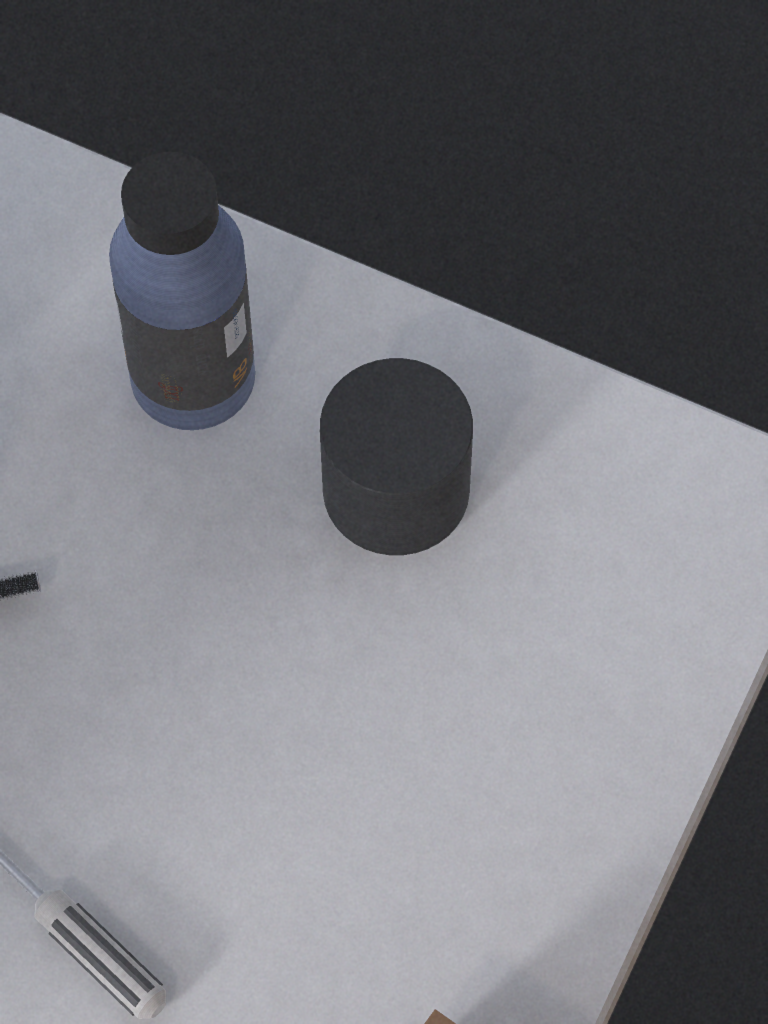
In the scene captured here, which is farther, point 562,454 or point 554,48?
point 554,48

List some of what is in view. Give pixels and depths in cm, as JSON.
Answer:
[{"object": "screwdriver", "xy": [93, 947], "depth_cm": 91.9}]

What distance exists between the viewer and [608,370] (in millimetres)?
1021

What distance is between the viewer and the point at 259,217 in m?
2.02

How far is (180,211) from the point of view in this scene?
90.8cm

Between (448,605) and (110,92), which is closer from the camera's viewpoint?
(448,605)

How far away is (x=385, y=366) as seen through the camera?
96.7 cm

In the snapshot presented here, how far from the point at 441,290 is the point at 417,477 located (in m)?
1.05

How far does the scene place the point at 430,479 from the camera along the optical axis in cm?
94.9

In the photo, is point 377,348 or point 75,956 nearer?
point 75,956

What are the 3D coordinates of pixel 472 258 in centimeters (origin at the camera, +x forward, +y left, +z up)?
(200.2, -6.1, 17.4)

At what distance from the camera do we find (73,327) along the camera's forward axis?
1029 millimetres

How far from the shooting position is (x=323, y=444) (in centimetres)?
95.4

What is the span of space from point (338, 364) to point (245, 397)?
0.04m

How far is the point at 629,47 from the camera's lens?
2.08 meters

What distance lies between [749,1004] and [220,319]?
945 mm

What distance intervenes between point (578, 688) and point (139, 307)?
0.19 meters

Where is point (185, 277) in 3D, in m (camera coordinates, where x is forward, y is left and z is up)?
(0.926, 0.063, 0.075)
